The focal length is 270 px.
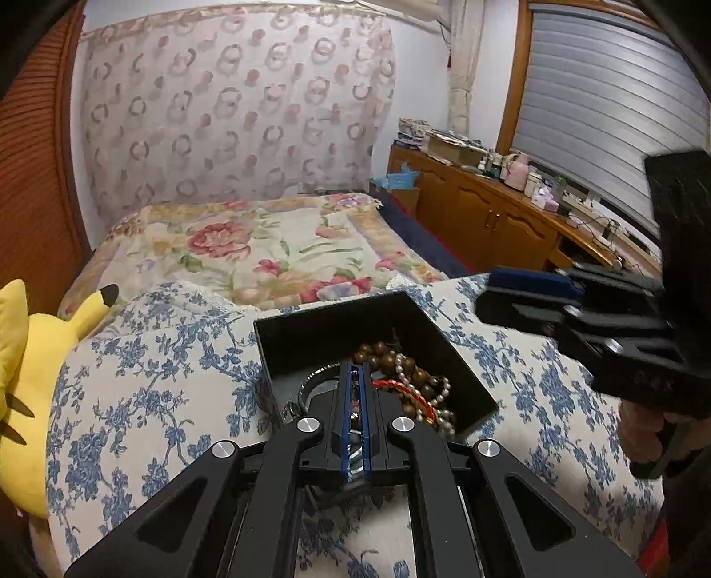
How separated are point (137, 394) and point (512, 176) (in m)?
1.836

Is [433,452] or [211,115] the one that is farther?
[211,115]

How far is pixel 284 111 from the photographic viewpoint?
149.5 cm

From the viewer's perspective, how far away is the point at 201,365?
20.9 cm

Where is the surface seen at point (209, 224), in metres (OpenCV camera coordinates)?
(-0.611, -0.329, 1.000)

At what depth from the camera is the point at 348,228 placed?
1083 millimetres

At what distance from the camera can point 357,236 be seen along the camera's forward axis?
1.039m

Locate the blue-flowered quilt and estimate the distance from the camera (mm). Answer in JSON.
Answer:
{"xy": [146, 391], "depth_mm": 176}

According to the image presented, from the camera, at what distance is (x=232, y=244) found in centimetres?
89.7

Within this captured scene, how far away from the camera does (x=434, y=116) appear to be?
1.846 meters

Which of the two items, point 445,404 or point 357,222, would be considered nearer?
point 445,404

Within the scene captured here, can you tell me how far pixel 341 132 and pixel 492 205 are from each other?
1200 millimetres

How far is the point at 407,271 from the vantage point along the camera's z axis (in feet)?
2.852

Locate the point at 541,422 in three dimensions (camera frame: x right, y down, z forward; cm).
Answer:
(18.2, 11.7, 20.2)

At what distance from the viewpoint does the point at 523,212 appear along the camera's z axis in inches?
45.36

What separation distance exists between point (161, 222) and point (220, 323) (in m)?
1.037

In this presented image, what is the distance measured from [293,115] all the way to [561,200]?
1830mm

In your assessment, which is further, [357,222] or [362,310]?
[357,222]
